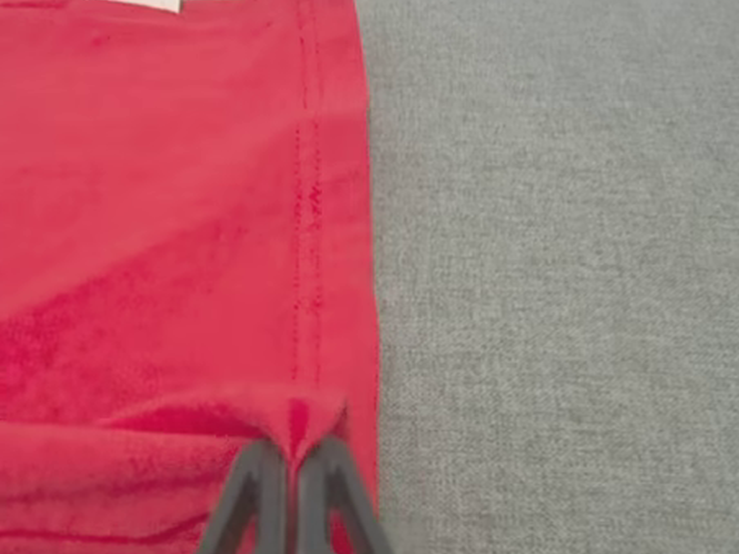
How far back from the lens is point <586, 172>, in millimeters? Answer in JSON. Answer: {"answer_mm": 197}
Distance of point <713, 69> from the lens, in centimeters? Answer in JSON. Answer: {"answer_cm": 23.3}
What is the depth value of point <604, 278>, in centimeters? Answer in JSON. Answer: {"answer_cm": 17.5}
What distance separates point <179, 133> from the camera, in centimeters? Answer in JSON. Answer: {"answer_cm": 19.8}
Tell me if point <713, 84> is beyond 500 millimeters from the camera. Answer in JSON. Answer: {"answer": false}
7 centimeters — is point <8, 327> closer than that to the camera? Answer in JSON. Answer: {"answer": false}
